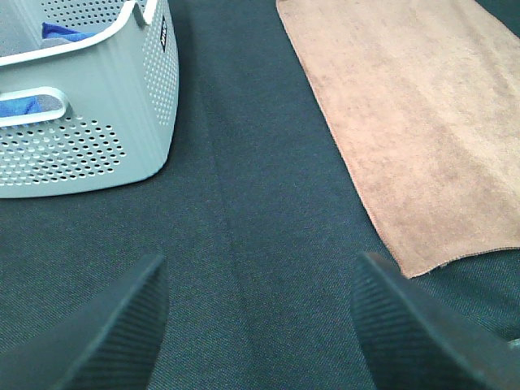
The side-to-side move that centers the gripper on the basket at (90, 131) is 6.4 inches left.
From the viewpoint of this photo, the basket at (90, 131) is 15.7 inches away.
